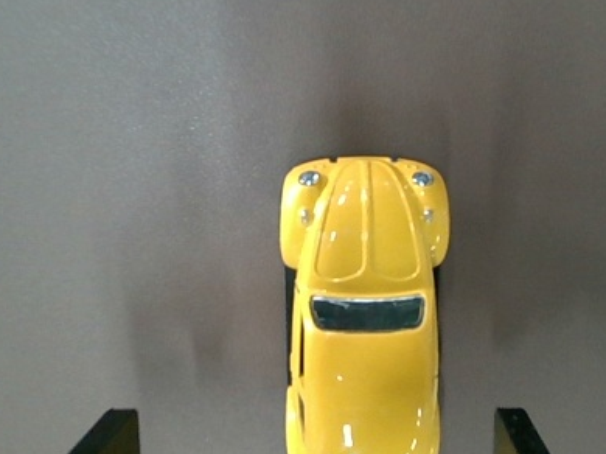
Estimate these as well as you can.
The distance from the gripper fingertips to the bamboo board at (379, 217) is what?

I can't answer that: there isn't a bamboo board in the photo.

